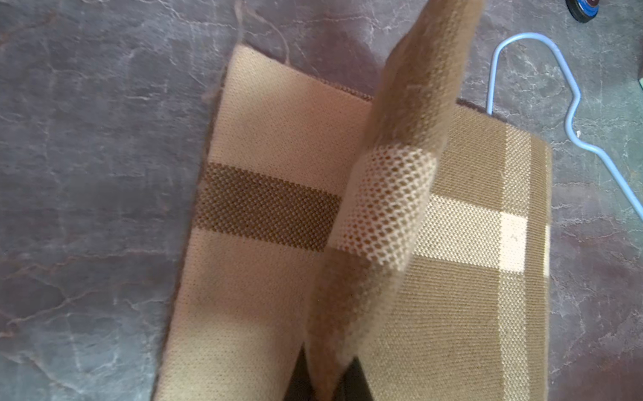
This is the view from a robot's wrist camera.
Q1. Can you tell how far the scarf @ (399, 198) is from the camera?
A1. Approx. 86 mm.

